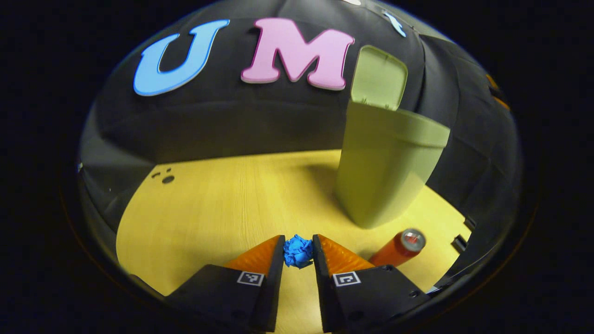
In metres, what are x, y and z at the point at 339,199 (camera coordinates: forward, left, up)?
(0.377, -0.113, -0.090)

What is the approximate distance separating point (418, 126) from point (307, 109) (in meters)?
0.361

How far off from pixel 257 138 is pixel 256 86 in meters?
0.194

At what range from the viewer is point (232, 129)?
0.413 meters

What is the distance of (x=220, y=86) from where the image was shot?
30.4cm

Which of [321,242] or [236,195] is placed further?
[236,195]

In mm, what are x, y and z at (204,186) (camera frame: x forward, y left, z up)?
(368, 267, -55)

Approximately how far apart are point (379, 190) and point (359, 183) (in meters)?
0.060

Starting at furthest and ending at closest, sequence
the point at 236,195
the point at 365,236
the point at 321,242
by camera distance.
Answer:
the point at 236,195, the point at 365,236, the point at 321,242

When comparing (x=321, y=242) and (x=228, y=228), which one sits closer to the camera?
(x=321, y=242)

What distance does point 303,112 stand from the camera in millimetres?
448

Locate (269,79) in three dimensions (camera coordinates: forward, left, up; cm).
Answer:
(33.5, 7.7, 28.5)

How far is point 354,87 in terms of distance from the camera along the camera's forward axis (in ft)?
0.881

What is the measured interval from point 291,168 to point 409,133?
1.268 ft

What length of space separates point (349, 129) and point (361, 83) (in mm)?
134

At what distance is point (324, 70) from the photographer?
0.356 meters

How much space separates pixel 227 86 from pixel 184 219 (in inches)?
15.60

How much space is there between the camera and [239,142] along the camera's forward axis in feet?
1.502

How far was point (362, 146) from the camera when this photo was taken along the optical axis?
26.5cm

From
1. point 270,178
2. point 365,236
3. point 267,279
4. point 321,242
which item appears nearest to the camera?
point 267,279

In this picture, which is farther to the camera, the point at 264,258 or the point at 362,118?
the point at 362,118

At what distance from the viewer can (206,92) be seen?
29.8 centimetres

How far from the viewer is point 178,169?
1.368 feet
